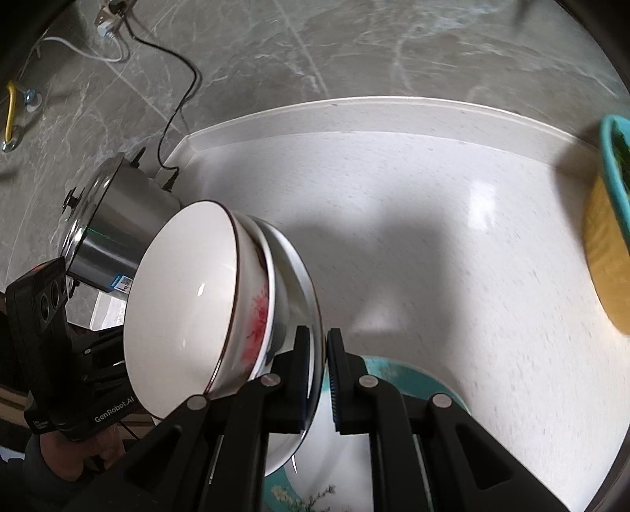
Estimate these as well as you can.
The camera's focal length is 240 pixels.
Operator: Can you estimate how far the surface at column 284, row 205 is from the surface at column 386, row 309? No need to be exact.
Robot: 0.21 m
Operator: Which has the lower depth value, the surface at column 348, row 383 or the surface at column 428, row 193?
Robot: the surface at column 348, row 383
Operator: What depth would a depth sensor at the camera report for the surface at column 386, row 309? No need to be exact.
Robot: 0.24 m
